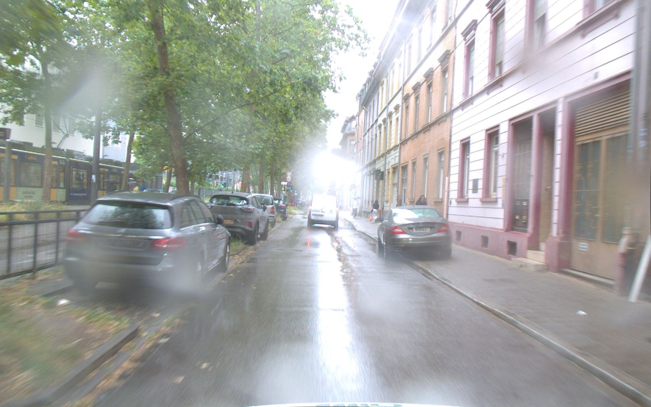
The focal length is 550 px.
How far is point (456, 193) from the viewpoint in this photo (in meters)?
19.6

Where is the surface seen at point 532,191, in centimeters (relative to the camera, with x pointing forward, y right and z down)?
(1286, 474, -19)

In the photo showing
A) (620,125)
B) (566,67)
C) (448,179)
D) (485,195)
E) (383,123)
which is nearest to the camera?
(620,125)

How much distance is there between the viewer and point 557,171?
38.0 feet

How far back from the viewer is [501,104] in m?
15.3

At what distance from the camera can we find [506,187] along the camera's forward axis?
48.0 feet

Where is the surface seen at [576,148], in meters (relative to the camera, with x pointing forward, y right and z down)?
(11.15, 5.01, -1.00)

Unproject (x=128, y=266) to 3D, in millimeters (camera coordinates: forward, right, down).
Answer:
(7246, -2674, 829)

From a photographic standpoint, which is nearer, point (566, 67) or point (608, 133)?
point (608, 133)

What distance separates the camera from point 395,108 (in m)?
34.7

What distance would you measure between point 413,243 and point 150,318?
8673 millimetres

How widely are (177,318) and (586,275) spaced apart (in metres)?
7.43

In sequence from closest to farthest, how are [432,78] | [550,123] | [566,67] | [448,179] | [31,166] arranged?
[31,166]
[566,67]
[550,123]
[448,179]
[432,78]

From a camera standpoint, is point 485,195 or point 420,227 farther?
point 485,195

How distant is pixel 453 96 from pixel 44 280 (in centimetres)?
1593

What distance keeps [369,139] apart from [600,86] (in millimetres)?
41338

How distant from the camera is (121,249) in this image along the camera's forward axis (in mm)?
7238

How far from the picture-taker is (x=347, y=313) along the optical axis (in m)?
7.41

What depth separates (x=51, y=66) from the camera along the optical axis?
21.2ft

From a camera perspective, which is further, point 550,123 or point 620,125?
point 550,123

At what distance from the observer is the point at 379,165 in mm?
42940

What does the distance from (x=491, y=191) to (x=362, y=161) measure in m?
40.3

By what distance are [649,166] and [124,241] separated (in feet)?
25.3
